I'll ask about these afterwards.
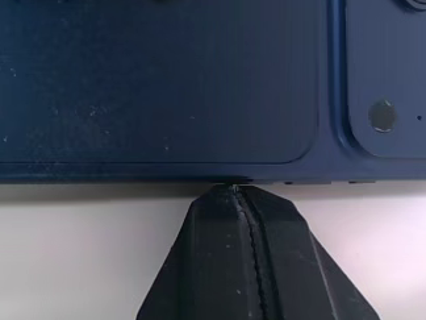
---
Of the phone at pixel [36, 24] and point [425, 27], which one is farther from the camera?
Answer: point [425, 27]
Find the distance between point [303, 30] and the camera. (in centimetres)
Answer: 10.7
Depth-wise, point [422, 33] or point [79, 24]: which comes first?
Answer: point [79, 24]
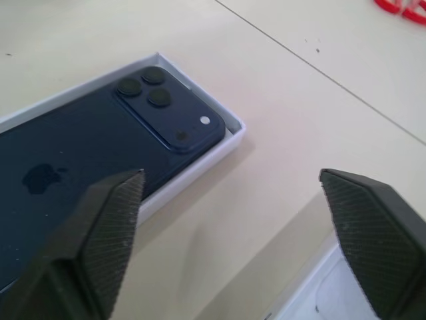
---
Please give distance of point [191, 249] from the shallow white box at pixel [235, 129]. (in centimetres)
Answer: 8.6
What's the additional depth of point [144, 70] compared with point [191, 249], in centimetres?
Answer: 3.8
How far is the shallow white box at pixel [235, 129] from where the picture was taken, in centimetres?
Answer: 18.4
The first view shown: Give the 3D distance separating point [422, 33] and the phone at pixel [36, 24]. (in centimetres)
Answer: 8.2
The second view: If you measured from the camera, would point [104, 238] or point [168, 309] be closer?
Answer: point [104, 238]
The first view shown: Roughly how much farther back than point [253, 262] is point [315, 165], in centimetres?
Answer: 3.4
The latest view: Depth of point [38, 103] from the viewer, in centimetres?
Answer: 16.8
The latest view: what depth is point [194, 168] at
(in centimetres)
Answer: 15.7
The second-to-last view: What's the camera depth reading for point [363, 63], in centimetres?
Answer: 11.0
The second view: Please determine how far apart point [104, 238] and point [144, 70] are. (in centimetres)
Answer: 14.5
